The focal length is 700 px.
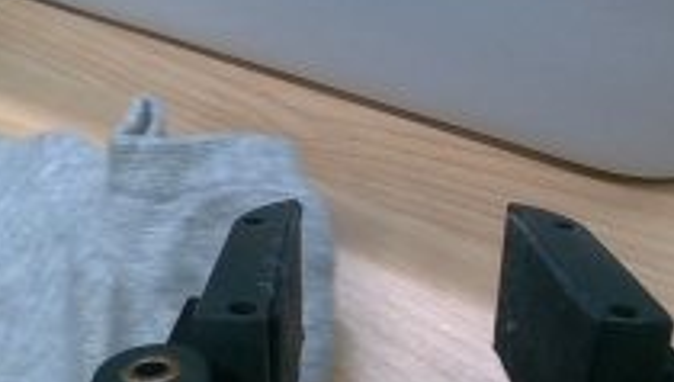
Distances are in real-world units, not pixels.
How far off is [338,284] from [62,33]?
0.150 m

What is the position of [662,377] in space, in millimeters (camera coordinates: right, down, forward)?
(33, 19, 70)

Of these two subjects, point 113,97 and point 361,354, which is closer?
point 361,354

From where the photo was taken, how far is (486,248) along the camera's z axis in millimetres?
161

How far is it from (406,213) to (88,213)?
0.246 feet

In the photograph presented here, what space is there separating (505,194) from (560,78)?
0.105ft

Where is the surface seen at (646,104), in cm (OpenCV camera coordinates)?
(6.5, -1.8, 14.5)

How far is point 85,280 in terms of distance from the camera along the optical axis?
14.9 centimetres

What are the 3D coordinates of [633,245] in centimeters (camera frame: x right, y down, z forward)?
(6.7, 1.2, 15.6)

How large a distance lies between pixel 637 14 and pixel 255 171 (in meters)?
0.079

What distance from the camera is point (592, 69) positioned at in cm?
14.7

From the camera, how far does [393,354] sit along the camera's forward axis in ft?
0.478

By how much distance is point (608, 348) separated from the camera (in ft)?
0.228

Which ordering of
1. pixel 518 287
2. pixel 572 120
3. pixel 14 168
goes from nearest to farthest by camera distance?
pixel 518 287 → pixel 572 120 → pixel 14 168

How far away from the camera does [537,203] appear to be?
0.168 meters

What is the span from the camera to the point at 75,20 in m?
0.251

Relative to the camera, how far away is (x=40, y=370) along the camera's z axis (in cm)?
14.1

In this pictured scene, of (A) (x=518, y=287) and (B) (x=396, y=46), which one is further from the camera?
(B) (x=396, y=46)

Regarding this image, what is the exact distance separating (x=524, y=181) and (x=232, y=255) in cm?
10.6

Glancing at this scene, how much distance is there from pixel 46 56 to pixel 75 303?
123mm

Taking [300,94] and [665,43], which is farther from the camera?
[300,94]

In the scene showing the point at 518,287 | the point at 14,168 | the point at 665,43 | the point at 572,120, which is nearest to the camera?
the point at 518,287

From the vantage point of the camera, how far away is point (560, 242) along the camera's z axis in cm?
8.6
